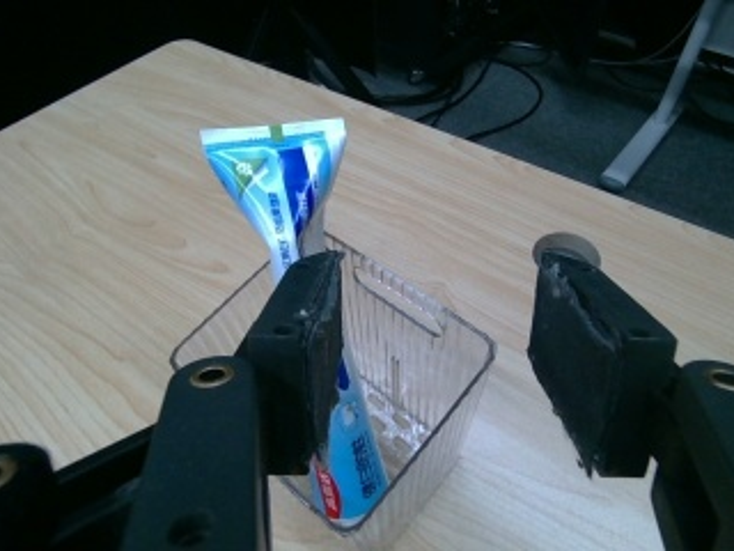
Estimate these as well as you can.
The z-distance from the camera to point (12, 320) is 37.4 centimetres.
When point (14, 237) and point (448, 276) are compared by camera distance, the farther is point (14, 237).
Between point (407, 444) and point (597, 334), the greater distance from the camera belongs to point (407, 444).
